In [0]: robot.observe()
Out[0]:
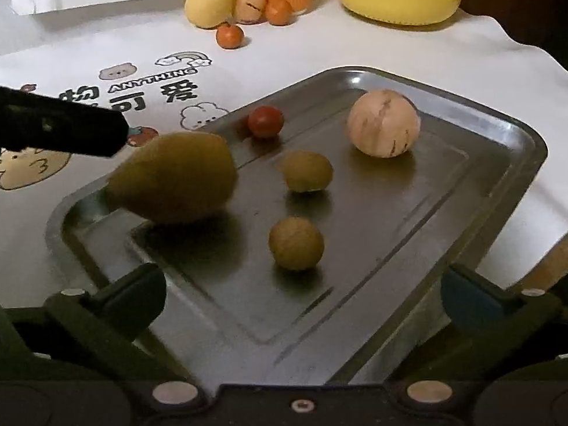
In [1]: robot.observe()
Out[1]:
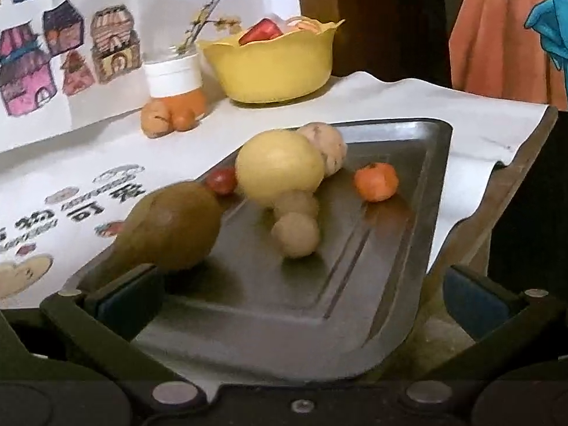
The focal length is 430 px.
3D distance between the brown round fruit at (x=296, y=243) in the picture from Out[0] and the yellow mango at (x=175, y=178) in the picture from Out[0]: 6.6 centimeters
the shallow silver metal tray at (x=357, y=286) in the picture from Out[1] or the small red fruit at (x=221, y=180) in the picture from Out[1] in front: The shallow silver metal tray
